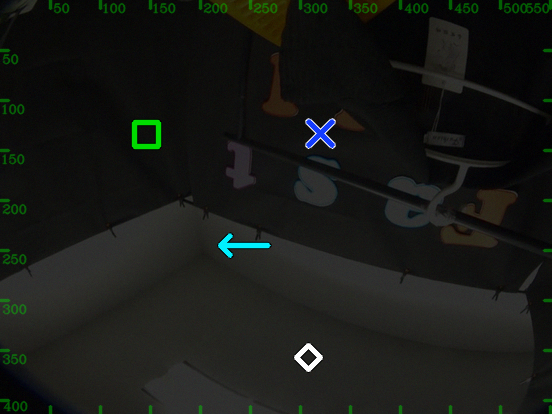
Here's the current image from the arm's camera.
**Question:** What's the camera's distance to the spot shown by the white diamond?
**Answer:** 194.2 cm

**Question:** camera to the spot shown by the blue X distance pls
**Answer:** 99.8 cm

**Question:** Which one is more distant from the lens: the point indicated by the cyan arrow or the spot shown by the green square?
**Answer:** the point indicated by the cyan arrow

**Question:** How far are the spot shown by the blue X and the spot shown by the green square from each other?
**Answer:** 92.0 cm

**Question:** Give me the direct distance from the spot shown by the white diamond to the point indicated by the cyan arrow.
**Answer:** 158.3 cm

